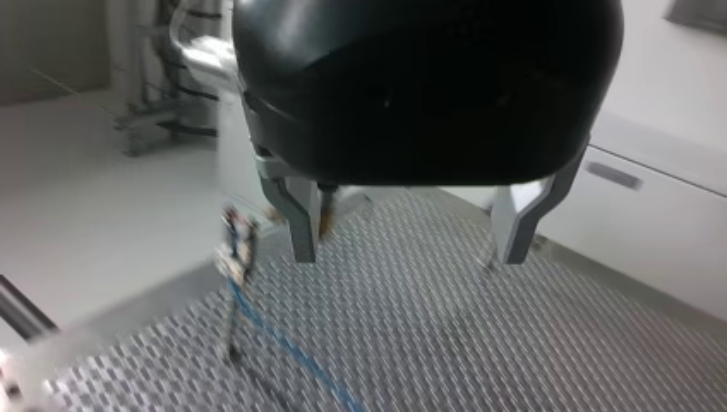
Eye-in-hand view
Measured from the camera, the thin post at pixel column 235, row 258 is 44.7 centimeters away.
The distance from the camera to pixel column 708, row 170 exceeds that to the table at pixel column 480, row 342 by 54.8 centimeters.
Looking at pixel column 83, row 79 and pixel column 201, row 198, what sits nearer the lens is pixel column 201, row 198.
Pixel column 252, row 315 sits 56.6 centimeters from the camera.
